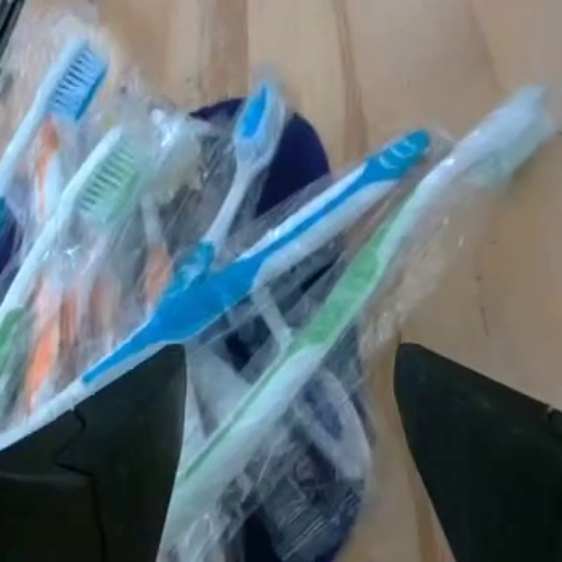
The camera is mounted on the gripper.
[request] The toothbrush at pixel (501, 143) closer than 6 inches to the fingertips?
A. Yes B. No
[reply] A
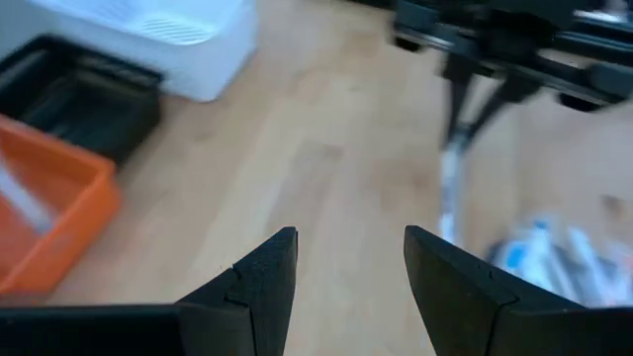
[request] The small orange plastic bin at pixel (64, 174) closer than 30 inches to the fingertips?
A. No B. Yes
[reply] B
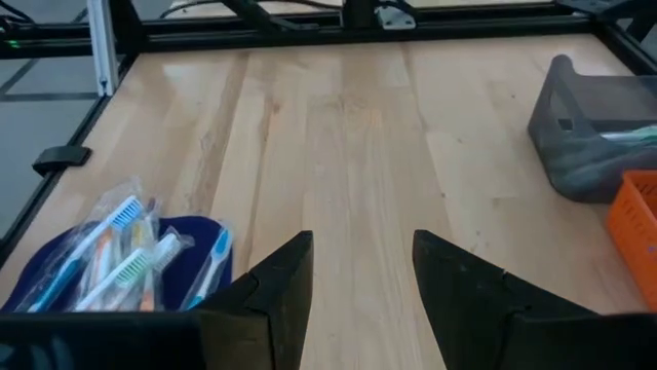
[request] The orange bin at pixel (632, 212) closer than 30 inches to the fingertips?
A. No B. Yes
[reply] B
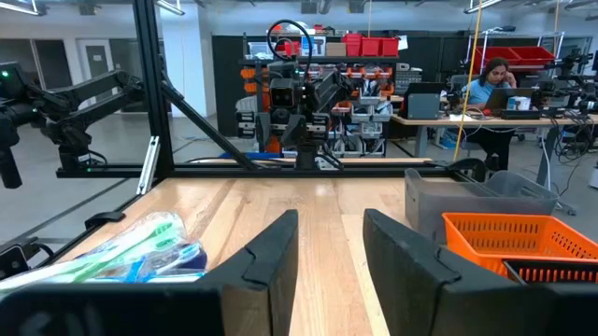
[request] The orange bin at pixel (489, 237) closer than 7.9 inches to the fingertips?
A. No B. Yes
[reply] A
